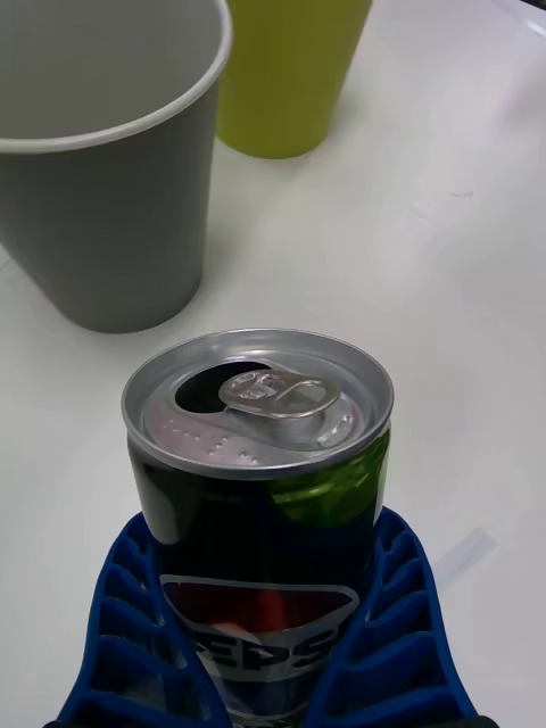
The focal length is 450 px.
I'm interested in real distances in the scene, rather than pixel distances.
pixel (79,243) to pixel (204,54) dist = 156 millimeters
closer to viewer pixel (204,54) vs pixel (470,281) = pixel (204,54)
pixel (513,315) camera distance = 478 millimeters
